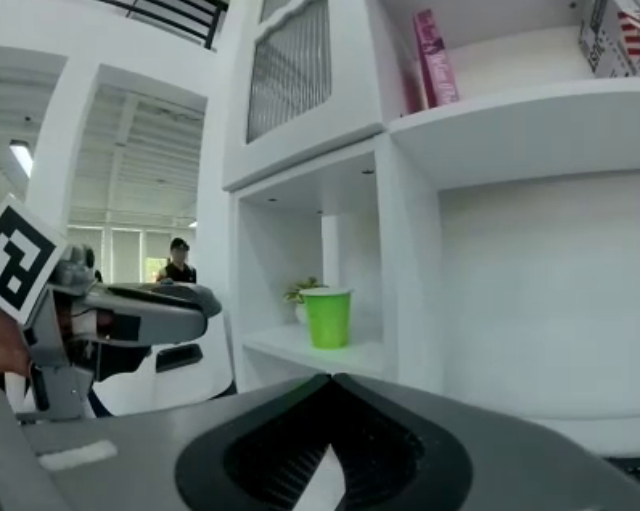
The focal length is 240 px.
i need the depth for the spot at pixel [256, 94]
Reply in plain English.

From the viewpoint of this photo, the spot at pixel [256, 94] is 36.3 centimetres away.

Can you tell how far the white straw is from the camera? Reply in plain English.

I don't see any white straw in this image.

Find the cup. Give the pixel, then the depth in cm.

[327, 317], 30.4 centimetres

